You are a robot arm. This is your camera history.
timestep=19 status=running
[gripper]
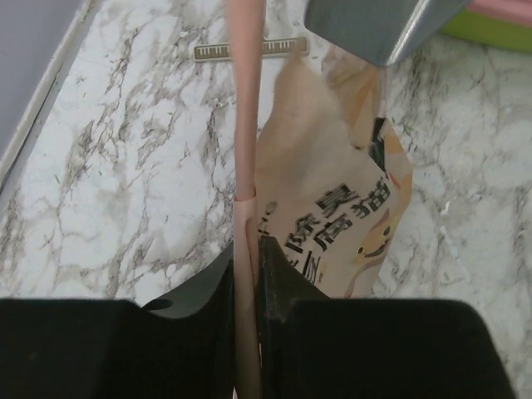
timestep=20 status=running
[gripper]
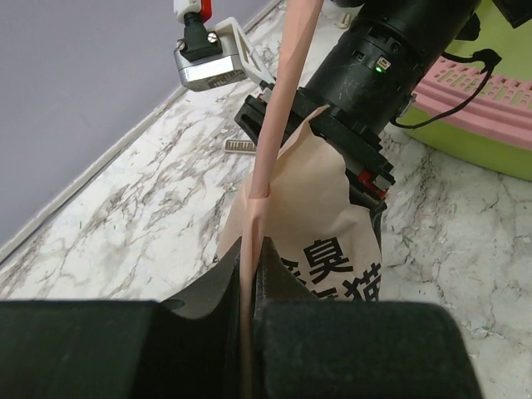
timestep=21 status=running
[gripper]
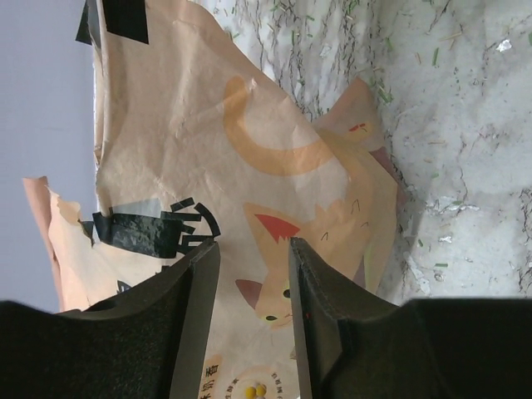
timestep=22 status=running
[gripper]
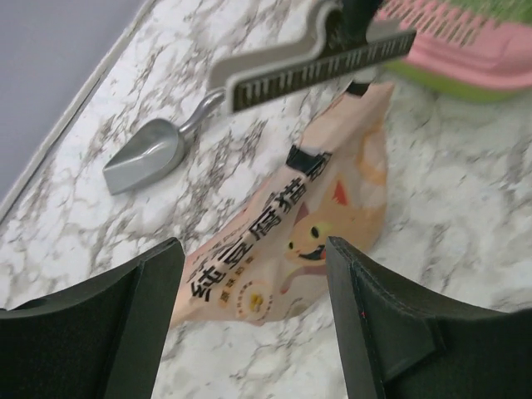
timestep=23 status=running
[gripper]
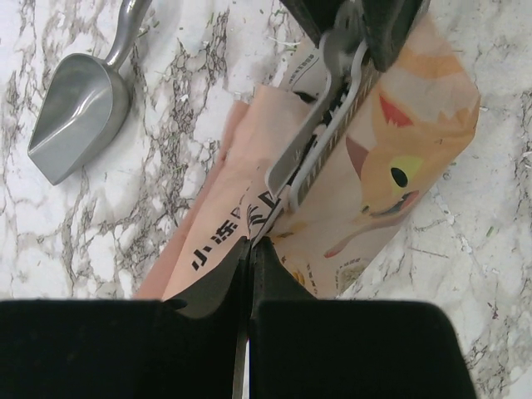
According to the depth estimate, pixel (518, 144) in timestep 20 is 277 mm from the camera.
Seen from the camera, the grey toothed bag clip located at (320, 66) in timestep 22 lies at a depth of 175 mm.
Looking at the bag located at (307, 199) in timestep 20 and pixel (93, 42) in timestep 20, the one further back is pixel (93, 42) in timestep 20.
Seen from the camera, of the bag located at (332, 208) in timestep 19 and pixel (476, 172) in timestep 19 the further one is pixel (476, 172) in timestep 19.
